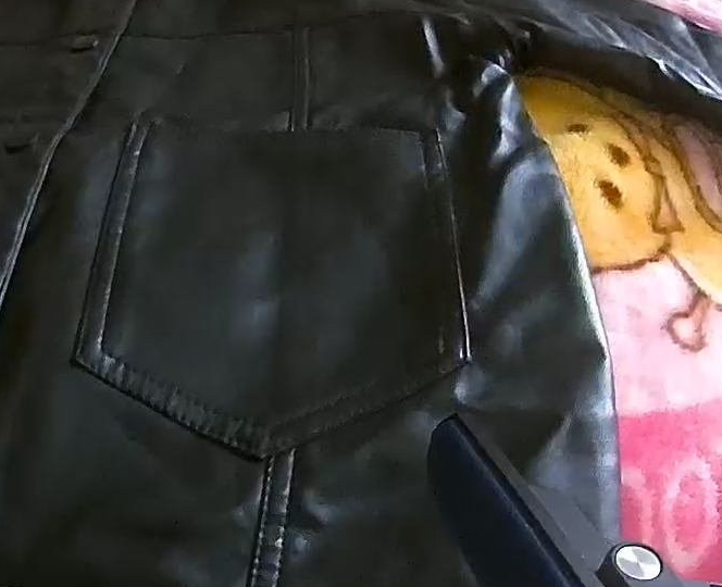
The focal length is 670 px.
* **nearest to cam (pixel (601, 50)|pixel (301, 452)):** Pixel (301, 452).
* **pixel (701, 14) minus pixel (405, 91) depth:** 136 mm.
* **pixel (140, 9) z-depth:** 372 mm.
